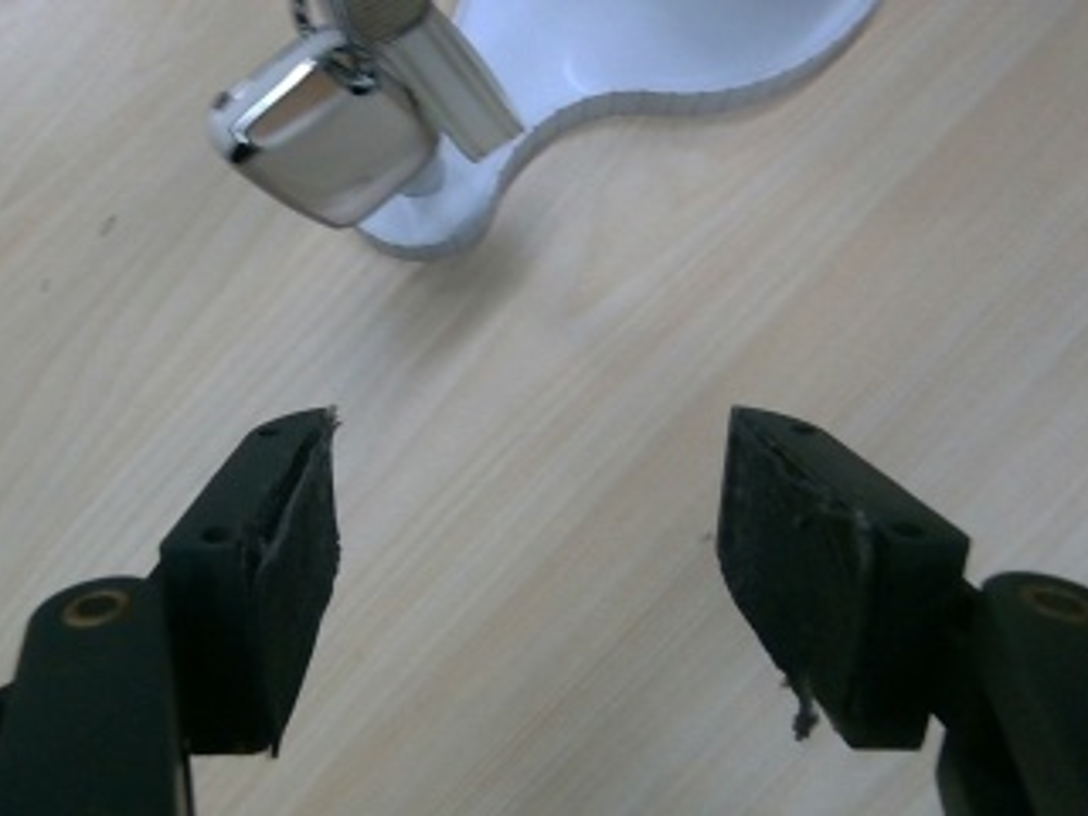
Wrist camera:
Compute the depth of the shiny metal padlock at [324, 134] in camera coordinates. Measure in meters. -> 0.176 m.
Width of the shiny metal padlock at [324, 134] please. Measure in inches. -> 1.7 in.
